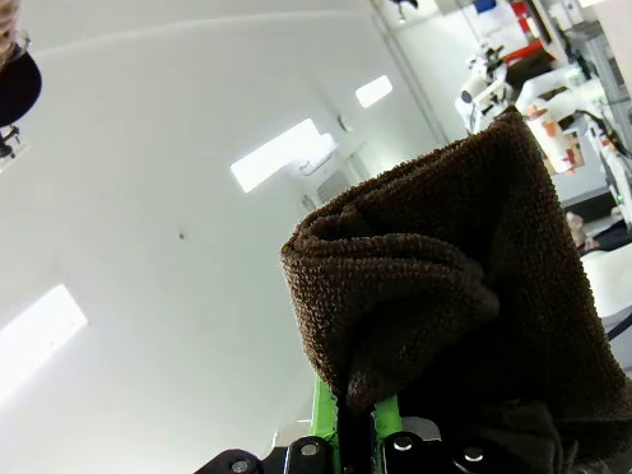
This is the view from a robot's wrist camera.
Operator: In this image, is the spot at (x=287, y=91) over 2 meters away from the camera?
Robot: Yes.
Operator: I want to know how far the spot at (x=300, y=356) is from the spot at (x=562, y=293). No need to be exact.
Robot: 2.5 meters.
Operator: For the spot at (x=273, y=362) and the spot at (x=193, y=365), which is farther from the camera?
Robot: The spot at (x=273, y=362).
Operator: Tell me the distance from the viewpoint to the spot at (x=300, y=356). No need to be exact.
Robot: 2.5 meters.
Operator: the depth at the spot at (x=562, y=293)? No need to be exact.
Robot: 0.1 meters.
